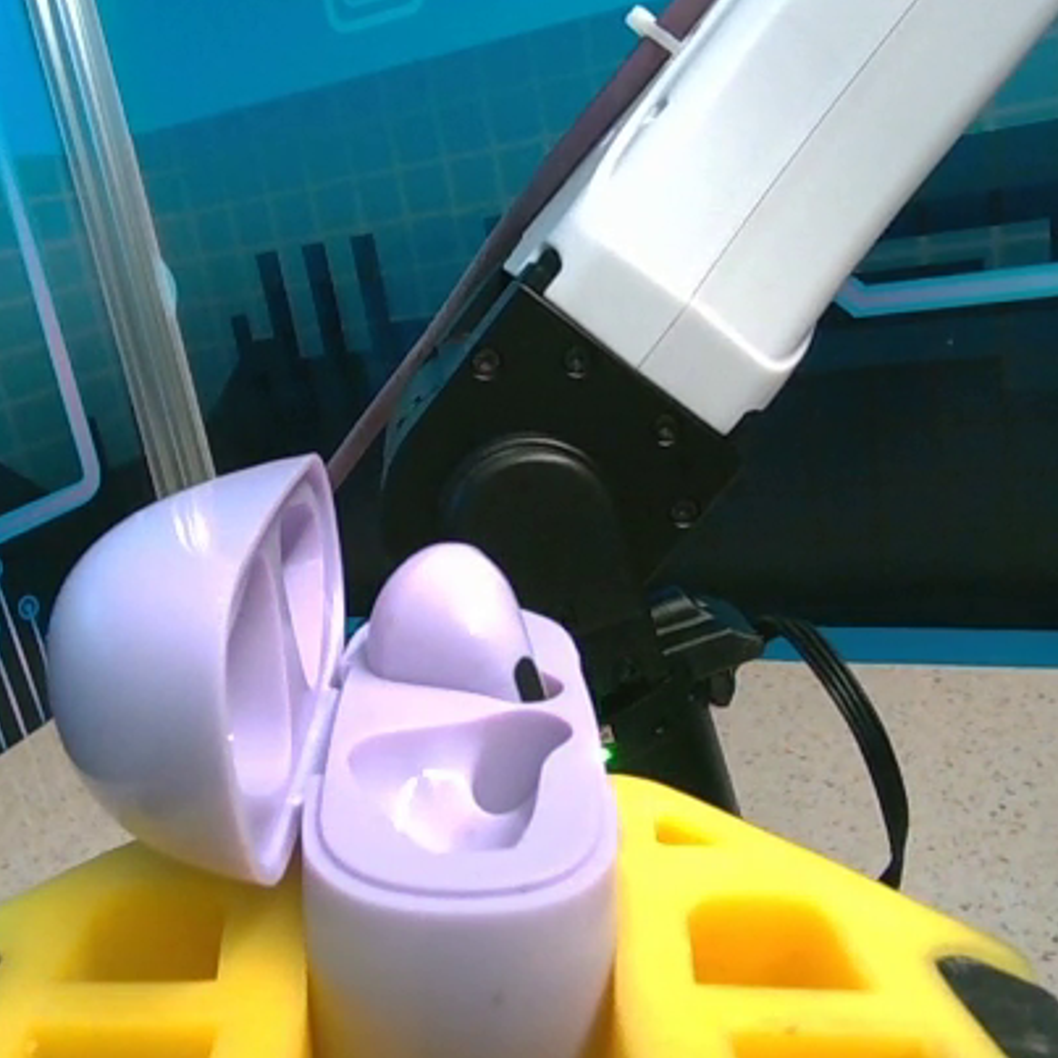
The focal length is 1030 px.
If the case lid is going to bump into the lilac earbud located at <444, 628> by moving sideways, it has to move which way in the picture, right or left?
right

After turning the printed photo 180 degrees, which side of the lilac earbud located at <444, 628> is the case lid on, left or right?
right

